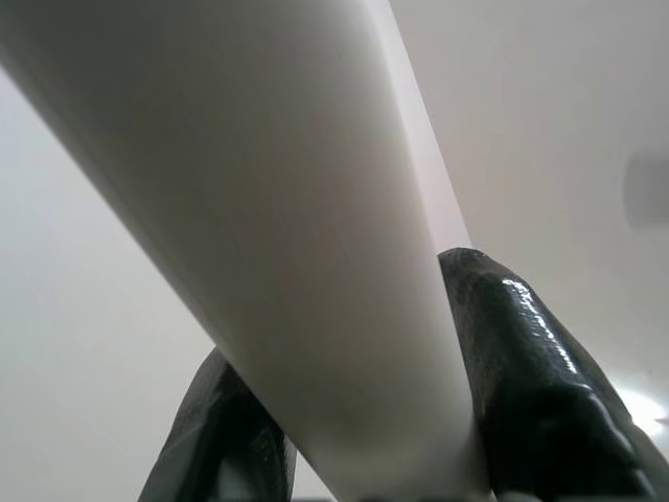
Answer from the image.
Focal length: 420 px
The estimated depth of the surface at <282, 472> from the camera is 6.7 centimeters.
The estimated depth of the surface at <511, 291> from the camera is 6.6 centimeters.
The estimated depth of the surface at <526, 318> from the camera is 6.1 centimeters.
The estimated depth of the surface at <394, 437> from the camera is 5.9 centimeters.
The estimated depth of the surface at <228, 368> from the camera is 6.6 centimeters.
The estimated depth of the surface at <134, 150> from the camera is 5.1 centimeters.
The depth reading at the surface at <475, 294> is 6.8 centimeters.
